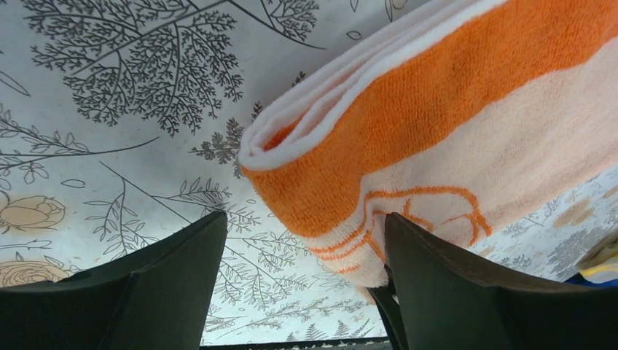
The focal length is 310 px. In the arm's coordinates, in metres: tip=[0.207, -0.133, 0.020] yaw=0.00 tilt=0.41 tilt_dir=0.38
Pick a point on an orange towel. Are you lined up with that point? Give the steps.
Orange towel: pixel (449, 125)
Going straight down, the gripper lands at: (304, 219)
Gap right in the image ≈ 0.072 m
Gap up in the image ≈ 0.036 m
Image right, in the arm's axes = (cos(yaw), sin(yaw)) = (cos(0.00), sin(0.00)) = (1.000, 0.000)
Image up, in the arm's axes = (-sin(yaw), cos(yaw)) = (0.000, 1.000)
Move = gap right × image right + gap up × image up = 0.072 × (1.000, 0.000) + 0.036 × (0.000, 1.000) = (0.072, 0.036) m
Target = tip + move = (0.207, -0.133) + (0.072, 0.036) = (0.279, -0.097) m
Length of the move = √(0.072² + 0.036²) = 0.080 m
Lined up (within 0.02 m)? 0.080 ≥ 0.02, so no
